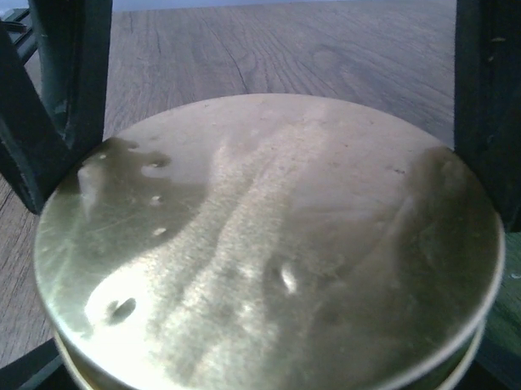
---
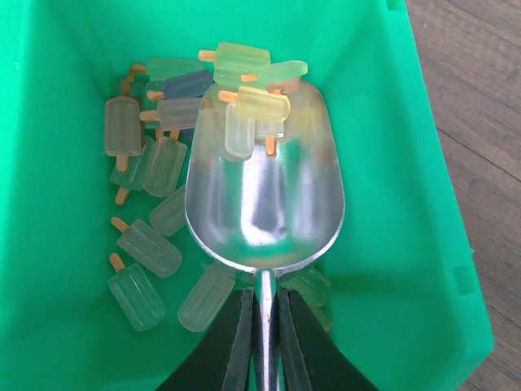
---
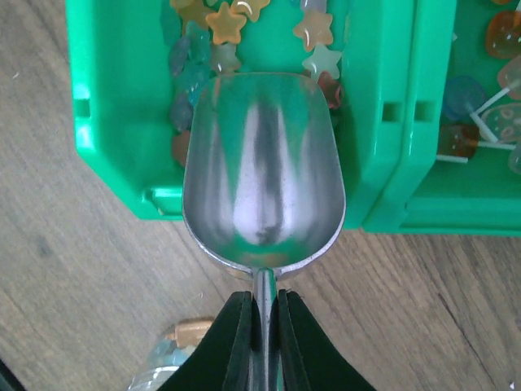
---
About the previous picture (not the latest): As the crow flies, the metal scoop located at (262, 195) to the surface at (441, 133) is 0.135 m.
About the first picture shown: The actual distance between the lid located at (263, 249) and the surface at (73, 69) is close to 0.058 m.
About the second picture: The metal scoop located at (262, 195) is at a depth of 0.119 m.
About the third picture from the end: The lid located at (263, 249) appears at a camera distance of 0.052 m.
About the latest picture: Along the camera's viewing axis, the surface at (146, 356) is 0.228 m out.
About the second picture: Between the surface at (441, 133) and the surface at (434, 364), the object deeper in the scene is the surface at (441, 133).
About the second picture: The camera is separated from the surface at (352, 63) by 0.123 m.
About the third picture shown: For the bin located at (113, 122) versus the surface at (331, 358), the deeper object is the bin located at (113, 122).
